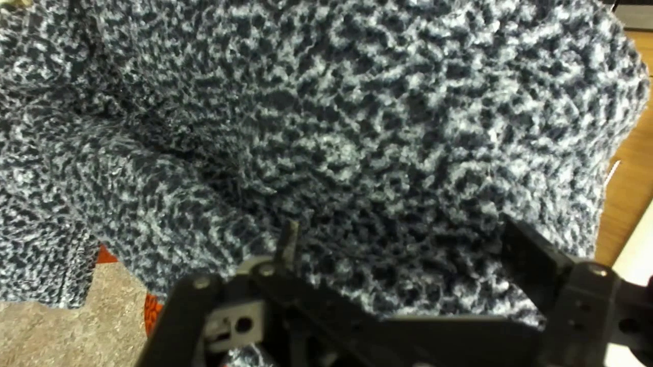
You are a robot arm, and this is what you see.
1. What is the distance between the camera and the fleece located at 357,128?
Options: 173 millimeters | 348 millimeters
173 millimeters
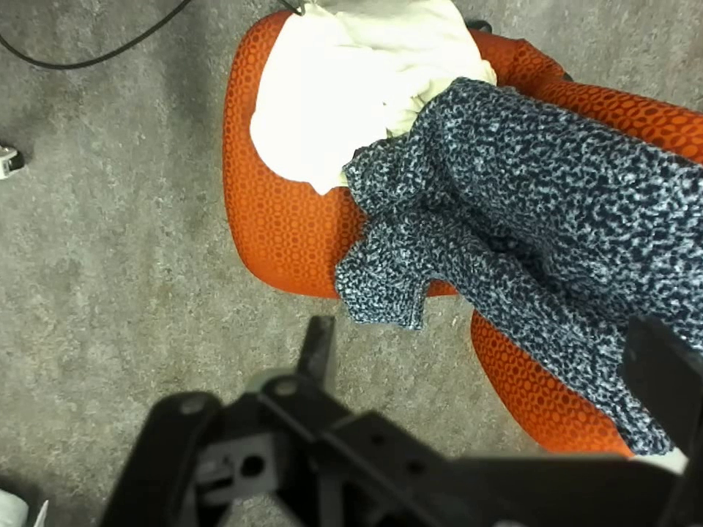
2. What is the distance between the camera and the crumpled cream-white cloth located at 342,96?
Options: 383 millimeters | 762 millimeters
762 millimeters
